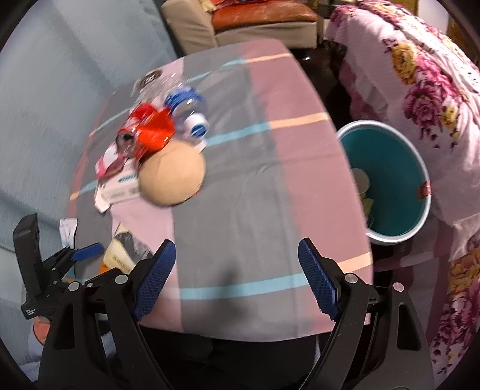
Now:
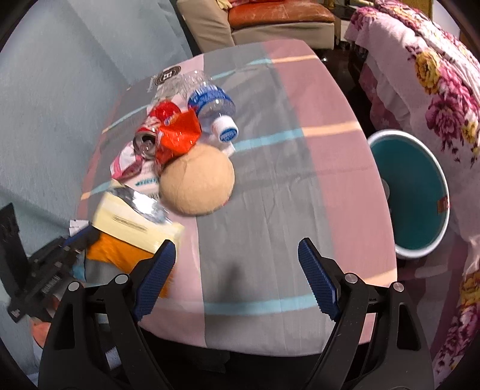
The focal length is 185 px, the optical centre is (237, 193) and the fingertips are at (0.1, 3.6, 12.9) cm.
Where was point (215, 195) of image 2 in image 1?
[186, 186]
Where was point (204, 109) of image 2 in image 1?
[178, 108]
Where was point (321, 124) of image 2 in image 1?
[288, 116]
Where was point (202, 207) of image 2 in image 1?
[174, 197]
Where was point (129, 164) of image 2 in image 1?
[111, 163]
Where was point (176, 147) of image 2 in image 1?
[151, 144]
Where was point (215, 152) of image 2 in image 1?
[187, 147]
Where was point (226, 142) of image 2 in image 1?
[197, 138]
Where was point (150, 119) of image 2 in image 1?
[130, 120]
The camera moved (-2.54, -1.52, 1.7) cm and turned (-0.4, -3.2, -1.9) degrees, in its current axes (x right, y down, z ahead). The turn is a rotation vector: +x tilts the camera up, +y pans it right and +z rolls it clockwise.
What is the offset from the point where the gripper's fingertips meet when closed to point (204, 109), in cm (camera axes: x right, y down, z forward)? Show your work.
In image 1: (178, 108)
Lens distortion: too large to triangulate
Estimated depth ≈ 22.4 cm
Right of the camera ≈ -4.3 cm
Down from the camera ≈ -11.2 cm
Offset = (right, down, depth) - fingertips = (-4.3, -11.2, 22.4) - (0.1, 3.6, 12.9) = (-4.4, -14.8, 9.5) cm
Between the fingers? no
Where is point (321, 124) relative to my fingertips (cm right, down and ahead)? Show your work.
In image 1: (288, 116)
Lens distortion: too large to triangulate
Estimated depth ≈ 23.3 cm
Right of the camera ≈ 12.1 cm
Down from the camera ≈ -10.1 cm
Offset = (right, down, depth) - fingertips = (12.1, -10.1, 23.3) - (0.1, 3.6, 12.9) = (12.0, -13.7, 10.4) cm
Between the fingers? no
